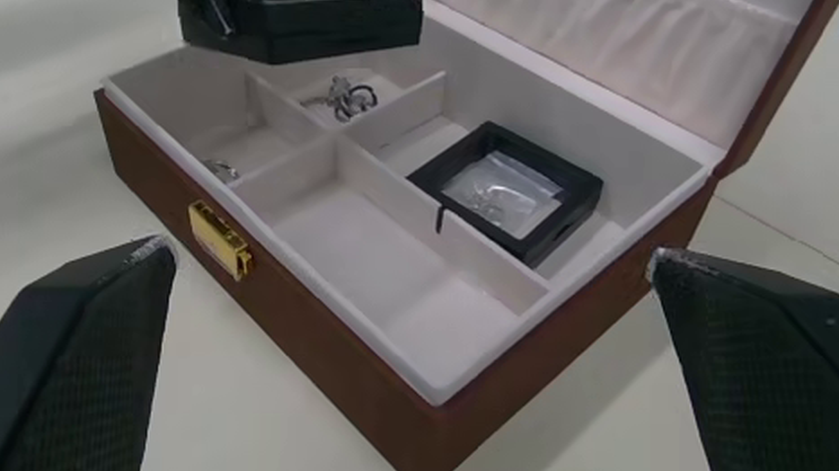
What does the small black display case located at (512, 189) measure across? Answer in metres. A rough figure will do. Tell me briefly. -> 0.07 meters
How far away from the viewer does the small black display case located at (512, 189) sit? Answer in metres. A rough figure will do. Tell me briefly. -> Maybe 0.33 meters.
